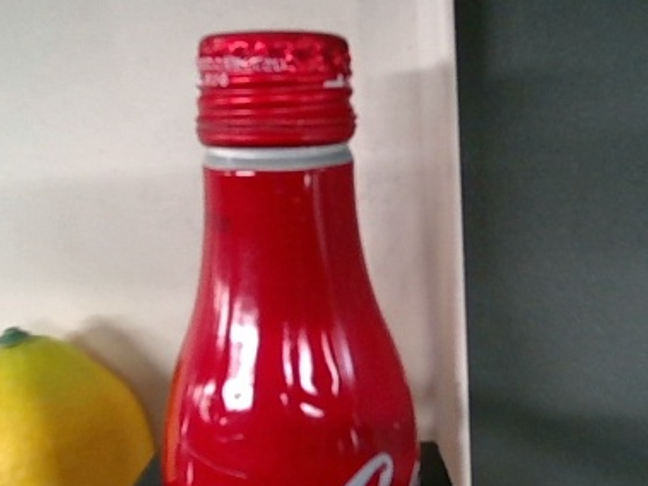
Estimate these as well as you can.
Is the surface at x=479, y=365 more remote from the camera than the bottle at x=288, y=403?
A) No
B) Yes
B
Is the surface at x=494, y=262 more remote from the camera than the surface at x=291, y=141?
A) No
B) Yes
B
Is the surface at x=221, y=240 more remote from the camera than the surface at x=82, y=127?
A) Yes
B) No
B
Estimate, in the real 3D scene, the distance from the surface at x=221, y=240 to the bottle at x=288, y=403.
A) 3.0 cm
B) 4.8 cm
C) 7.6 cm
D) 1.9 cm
A
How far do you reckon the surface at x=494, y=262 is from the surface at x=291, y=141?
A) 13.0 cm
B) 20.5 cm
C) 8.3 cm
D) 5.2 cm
C
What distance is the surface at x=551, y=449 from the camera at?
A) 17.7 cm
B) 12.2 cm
A
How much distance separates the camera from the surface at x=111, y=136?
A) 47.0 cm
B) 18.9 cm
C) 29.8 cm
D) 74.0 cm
B
